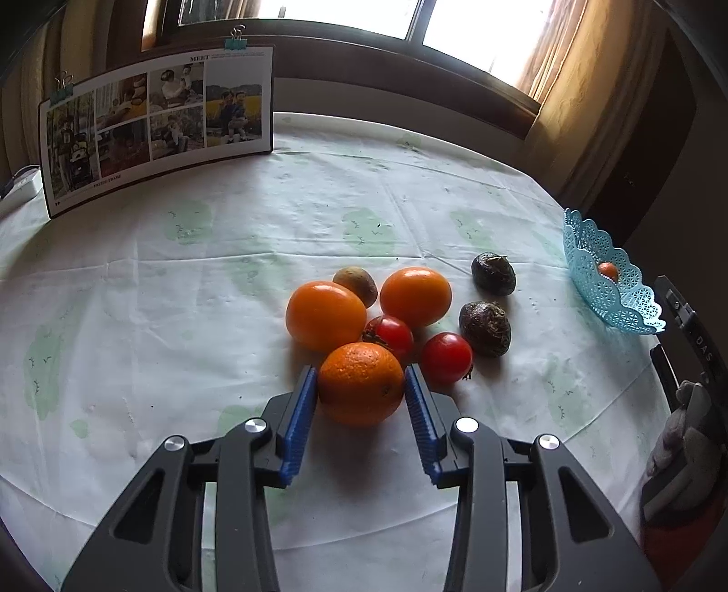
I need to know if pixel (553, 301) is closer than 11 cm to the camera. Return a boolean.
false
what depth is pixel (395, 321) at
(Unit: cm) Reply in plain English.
Along the camera's viewing axis, pixel (395, 321) is 14.5 cm out.
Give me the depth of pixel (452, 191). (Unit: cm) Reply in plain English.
Relative to the camera, pixel (452, 191) sits at a depth of 32.9 cm.
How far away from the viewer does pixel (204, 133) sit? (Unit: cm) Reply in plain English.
Pixel (204, 133) has a depth from the camera of 23.3 cm.
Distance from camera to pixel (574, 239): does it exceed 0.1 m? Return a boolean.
true
